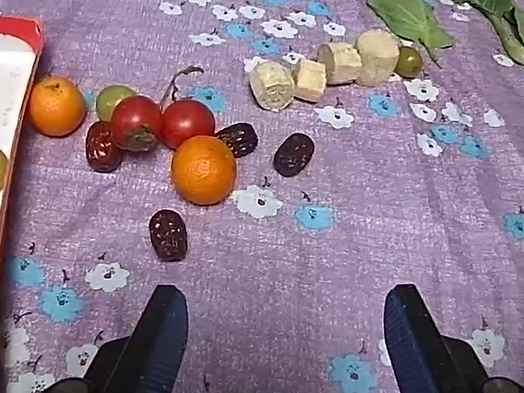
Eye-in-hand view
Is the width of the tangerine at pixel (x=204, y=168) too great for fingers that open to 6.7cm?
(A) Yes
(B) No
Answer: B
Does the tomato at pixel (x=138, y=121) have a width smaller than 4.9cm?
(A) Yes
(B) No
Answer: A
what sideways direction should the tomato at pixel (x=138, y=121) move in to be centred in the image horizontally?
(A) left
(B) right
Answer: B
